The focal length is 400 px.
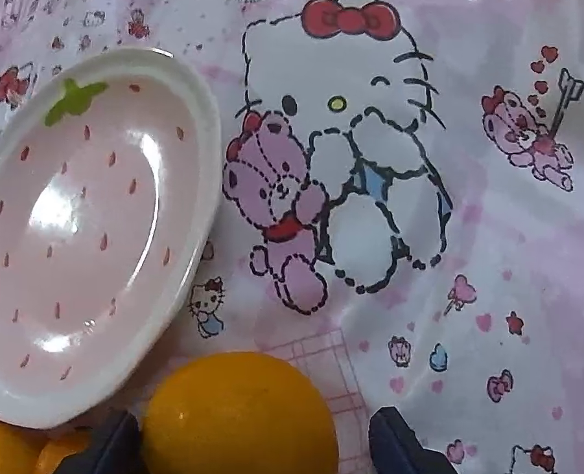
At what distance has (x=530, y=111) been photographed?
0.136 meters

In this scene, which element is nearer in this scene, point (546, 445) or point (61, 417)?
point (546, 445)

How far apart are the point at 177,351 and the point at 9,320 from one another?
123mm

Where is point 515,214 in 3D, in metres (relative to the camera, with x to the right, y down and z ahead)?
(0.079, -0.011, 0.126)

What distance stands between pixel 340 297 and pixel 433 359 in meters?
0.037

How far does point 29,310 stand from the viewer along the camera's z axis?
0.184m

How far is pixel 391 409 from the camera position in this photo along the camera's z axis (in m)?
0.102

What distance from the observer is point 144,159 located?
18.8 cm

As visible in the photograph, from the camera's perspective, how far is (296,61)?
16.2 centimetres

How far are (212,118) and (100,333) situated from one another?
0.347 ft

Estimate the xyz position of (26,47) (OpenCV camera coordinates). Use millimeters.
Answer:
(-220, -180, 266)

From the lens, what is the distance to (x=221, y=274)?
0.501 feet

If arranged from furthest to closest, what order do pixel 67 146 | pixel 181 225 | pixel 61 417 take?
pixel 67 146 → pixel 181 225 → pixel 61 417

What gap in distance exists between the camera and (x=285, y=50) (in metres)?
0.166

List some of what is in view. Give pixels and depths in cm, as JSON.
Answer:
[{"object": "big orange", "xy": [241, 441], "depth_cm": 8.9}]

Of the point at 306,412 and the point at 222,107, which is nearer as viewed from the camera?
the point at 306,412

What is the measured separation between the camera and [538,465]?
0.294ft

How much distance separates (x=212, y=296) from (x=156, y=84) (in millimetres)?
112
